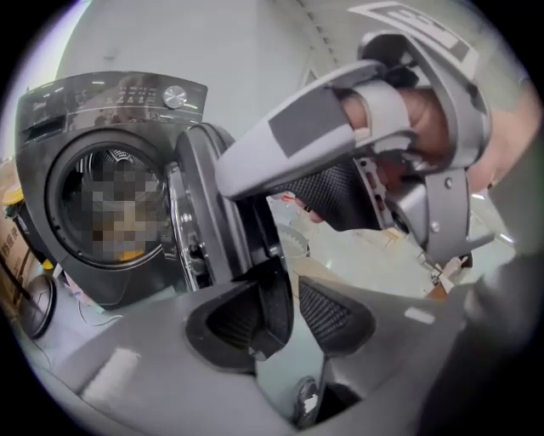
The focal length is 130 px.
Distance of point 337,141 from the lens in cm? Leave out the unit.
5.0

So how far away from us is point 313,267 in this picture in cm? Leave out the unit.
114.1

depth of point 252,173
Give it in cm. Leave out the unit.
7.2

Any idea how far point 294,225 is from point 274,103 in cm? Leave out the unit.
171.9

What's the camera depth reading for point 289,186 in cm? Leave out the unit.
12.8

